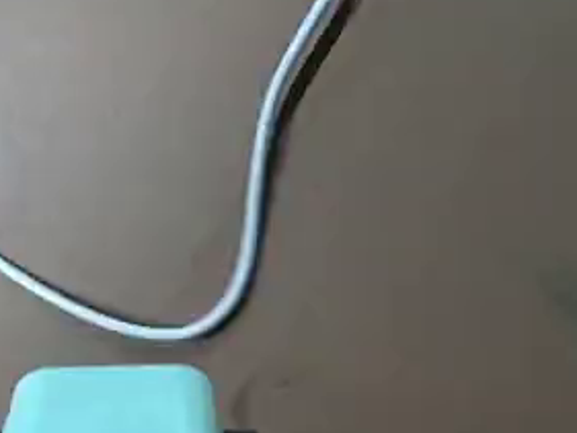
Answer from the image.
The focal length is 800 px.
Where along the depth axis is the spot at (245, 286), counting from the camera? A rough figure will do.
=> Close to 45 centimetres.
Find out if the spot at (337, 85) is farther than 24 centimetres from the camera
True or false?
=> True.
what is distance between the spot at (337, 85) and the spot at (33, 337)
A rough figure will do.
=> Close to 24 centimetres.
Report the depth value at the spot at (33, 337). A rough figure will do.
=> Roughly 48 centimetres from the viewpoint.
